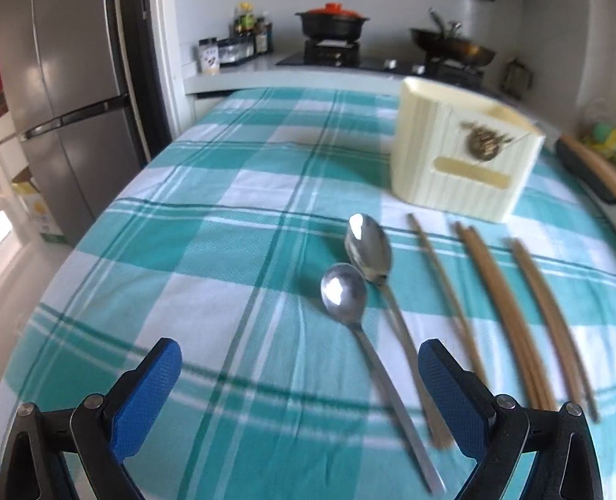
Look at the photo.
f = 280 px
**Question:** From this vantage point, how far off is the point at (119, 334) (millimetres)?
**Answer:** Roughly 183 mm.

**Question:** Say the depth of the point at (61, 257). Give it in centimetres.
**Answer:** Roughly 121.1 cm.

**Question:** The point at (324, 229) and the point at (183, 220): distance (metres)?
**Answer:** My estimate is 0.150 m.

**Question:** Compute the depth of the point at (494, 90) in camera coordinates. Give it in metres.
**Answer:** Somewhere near 0.856 m.

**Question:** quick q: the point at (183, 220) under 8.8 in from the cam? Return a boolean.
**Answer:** False

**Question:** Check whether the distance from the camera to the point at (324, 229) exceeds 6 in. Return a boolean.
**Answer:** True

